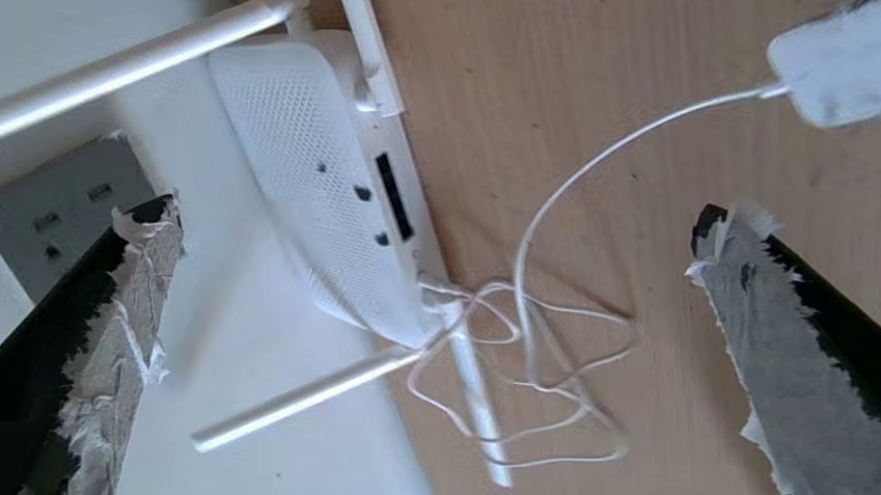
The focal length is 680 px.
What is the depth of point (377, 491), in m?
0.59
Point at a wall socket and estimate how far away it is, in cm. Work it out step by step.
Position in the image: (46, 215)
Edge pixels: (1, 253), (137, 162)
Size in pixels = sqrt((137 - 1)^2 + (253 - 162)^2) = 164 px
Real size: about 8.6 cm
Distance from the camera = focal length * real size / size in pixels = 680 * 8.6 / 164 = 35.7 cm
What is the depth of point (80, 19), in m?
0.36
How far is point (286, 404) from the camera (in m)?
0.49
